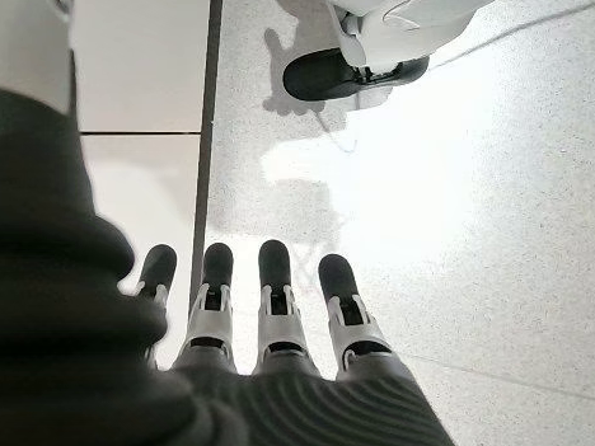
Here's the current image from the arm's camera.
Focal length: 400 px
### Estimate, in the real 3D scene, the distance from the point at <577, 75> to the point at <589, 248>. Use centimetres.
22.2

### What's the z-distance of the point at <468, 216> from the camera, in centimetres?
61.1

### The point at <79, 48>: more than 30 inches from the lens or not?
Nope

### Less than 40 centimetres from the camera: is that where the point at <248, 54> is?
Nope

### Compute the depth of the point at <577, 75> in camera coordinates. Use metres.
0.557

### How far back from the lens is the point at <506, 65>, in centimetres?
55.9

